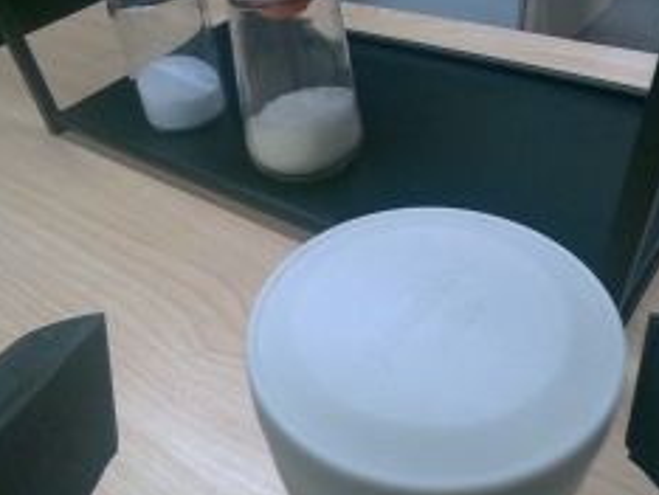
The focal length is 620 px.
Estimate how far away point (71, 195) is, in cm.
39.2
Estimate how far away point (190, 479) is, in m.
0.24
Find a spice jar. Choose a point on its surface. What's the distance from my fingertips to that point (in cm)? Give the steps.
Where the fingertips would meet: at (366, 337), depth ≈ 11.2 cm
Spice jar: at (299, 108), depth ≈ 32.1 cm
Ahead = object depth - fingertip depth = 32.1 - 11.2 = 20.9 cm
Right of the fingertips ≈ -1.8 cm
Down from the fingertips ≈ -10.8 cm
Total distance = √(ahead² + right² + down²) = √(20.9² + (-1.8)² + (-10.8)²) = 23.6 cm
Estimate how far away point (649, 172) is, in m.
0.18
